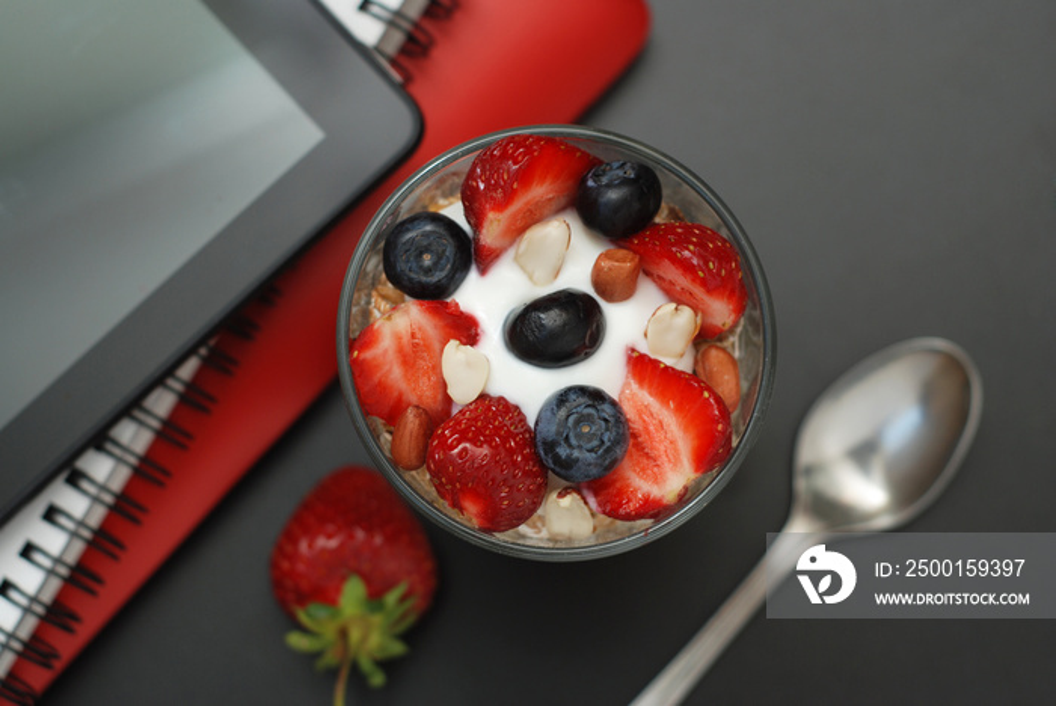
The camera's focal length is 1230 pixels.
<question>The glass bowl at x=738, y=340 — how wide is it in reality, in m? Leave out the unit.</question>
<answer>0.084</answer>
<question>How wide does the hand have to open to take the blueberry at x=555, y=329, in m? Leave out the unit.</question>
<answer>0.018</answer>
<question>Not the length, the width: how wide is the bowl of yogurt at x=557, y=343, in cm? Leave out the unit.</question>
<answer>8.0</answer>
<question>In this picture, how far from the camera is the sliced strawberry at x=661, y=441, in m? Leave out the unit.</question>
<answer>0.221</answer>
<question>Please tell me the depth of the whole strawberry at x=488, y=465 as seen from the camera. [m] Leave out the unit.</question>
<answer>0.212</answer>
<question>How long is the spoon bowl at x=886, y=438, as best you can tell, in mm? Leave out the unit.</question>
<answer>56</answer>
